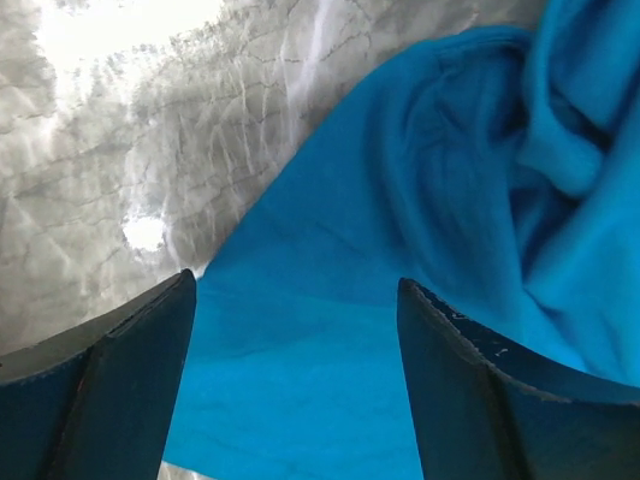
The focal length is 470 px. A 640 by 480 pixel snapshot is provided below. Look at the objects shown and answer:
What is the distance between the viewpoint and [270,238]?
0.160 m

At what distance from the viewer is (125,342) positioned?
96 millimetres

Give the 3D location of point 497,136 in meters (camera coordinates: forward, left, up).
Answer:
(0.142, -0.054, 0.031)

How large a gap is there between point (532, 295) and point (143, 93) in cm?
13.5

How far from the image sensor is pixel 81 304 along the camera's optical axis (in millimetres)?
166

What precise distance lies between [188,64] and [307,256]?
0.234ft

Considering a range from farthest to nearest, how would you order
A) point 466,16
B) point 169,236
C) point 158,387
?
point 169,236 > point 466,16 > point 158,387

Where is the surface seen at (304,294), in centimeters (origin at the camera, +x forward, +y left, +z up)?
(17.0, 0.6, -1.9)

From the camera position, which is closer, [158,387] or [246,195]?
[158,387]

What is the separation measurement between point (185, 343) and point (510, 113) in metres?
0.119

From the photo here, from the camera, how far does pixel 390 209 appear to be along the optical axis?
0.156 meters

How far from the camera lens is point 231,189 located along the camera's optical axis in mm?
153

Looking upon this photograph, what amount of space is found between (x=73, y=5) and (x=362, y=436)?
19.1cm

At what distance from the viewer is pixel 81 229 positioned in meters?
0.153

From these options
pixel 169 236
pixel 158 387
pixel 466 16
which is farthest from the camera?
pixel 169 236

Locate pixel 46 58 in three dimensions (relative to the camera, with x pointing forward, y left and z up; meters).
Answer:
(0.130, 0.077, 0.051)

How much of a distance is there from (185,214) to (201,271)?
0.022 meters

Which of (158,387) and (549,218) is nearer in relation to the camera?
(158,387)

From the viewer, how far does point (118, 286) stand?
164mm

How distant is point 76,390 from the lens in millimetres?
77

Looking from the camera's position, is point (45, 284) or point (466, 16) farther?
point (45, 284)

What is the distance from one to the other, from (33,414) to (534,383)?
2.83 inches

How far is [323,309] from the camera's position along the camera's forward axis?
6.83 inches
